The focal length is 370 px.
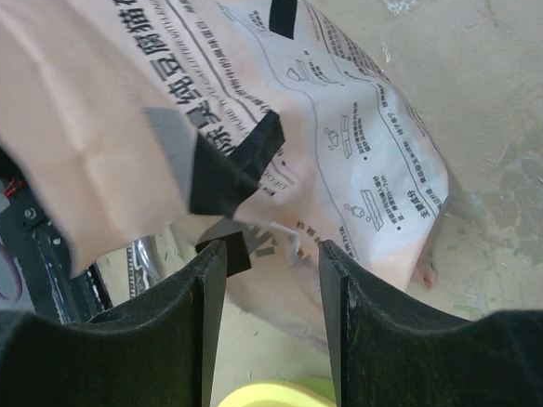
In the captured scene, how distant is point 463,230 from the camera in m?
0.280

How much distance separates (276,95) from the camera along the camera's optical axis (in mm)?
177

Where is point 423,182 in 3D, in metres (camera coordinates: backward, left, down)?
(-0.202, -0.084, -0.012)

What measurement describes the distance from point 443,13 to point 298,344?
1.001 ft

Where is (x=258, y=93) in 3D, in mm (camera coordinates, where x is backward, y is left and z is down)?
(-173, 6, -52)

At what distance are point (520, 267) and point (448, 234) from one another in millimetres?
54

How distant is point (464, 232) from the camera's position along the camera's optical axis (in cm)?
28.0

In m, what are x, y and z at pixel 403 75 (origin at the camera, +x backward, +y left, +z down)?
(-0.297, -0.108, -0.104)

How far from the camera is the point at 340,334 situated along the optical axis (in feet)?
0.318

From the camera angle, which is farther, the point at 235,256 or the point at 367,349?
the point at 235,256

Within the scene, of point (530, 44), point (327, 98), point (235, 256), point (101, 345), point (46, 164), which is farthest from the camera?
point (530, 44)

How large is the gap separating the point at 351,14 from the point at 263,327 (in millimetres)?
296

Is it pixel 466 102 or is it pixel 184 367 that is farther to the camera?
pixel 466 102

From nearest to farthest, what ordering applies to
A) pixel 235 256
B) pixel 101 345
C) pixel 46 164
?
pixel 101 345 < pixel 46 164 < pixel 235 256

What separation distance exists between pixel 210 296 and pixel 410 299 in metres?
0.057

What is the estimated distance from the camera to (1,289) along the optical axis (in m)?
0.503

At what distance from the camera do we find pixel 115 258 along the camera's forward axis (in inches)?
16.82

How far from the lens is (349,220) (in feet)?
0.660

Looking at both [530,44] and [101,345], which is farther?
[530,44]

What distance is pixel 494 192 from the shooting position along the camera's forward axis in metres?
0.271

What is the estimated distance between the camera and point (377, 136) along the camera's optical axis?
0.678 ft

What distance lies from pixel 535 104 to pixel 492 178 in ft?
0.196

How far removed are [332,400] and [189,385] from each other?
0.226m
